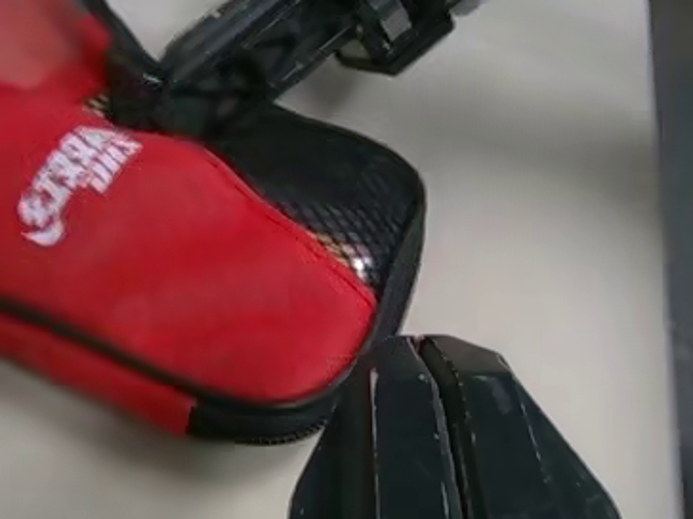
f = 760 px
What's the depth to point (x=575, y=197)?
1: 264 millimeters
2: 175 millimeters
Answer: 1
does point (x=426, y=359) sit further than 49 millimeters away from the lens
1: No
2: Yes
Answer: 2
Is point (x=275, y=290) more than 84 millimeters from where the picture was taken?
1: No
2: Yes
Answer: 2
